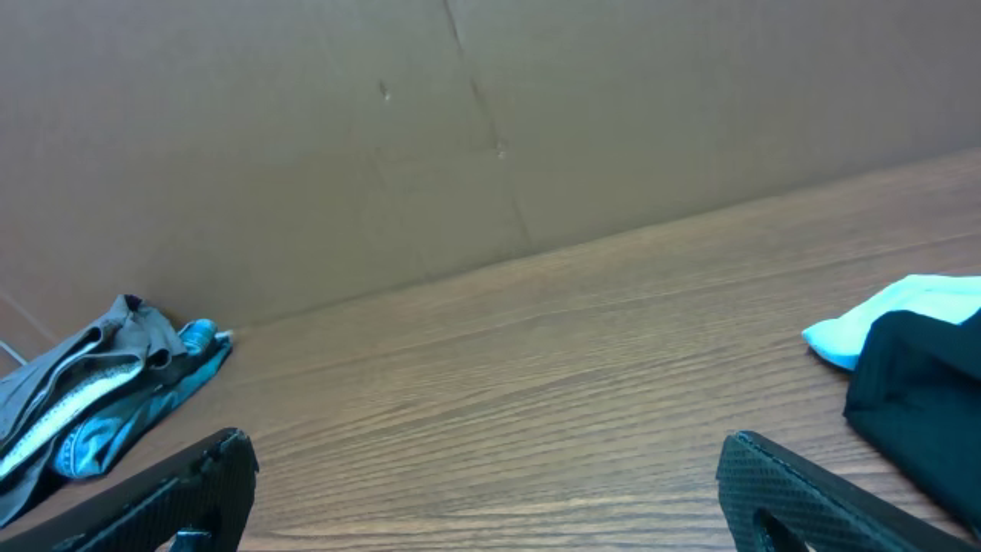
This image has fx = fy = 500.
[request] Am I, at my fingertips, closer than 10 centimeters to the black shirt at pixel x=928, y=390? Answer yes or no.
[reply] no
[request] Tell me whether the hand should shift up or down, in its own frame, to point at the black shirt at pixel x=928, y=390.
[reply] down
